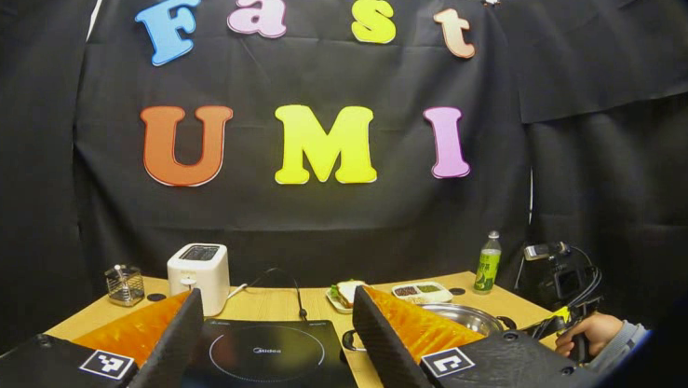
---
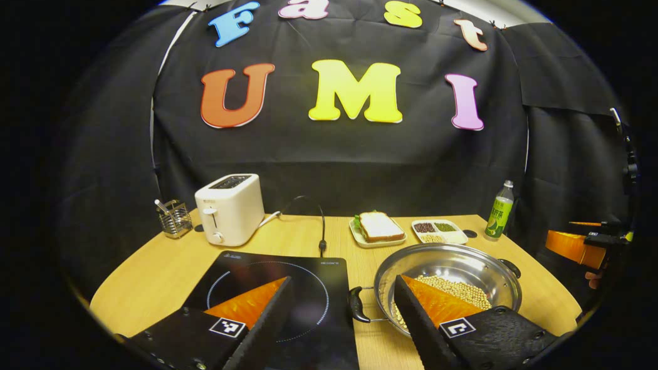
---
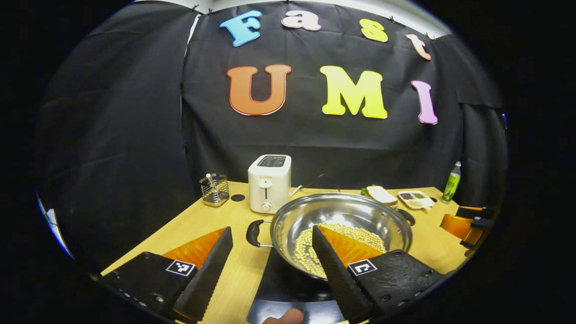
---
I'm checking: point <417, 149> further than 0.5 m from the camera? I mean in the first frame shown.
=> yes
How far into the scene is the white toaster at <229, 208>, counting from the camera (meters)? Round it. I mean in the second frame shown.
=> 0.42
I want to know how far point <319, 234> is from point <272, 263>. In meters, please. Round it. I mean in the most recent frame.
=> 0.18
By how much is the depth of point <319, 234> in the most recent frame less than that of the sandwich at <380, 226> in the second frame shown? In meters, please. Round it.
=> 0.37
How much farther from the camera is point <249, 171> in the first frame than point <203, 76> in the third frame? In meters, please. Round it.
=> 0.26
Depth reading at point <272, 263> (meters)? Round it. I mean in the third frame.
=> 0.23
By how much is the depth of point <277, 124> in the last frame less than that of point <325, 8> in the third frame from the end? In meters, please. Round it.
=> 0.26
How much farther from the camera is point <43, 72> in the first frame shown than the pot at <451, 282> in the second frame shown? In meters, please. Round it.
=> 0.23
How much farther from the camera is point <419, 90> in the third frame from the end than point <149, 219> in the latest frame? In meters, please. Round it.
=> 0.52
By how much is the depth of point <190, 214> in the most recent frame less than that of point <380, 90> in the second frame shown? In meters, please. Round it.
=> 0.25
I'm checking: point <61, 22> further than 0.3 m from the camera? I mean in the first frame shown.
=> yes
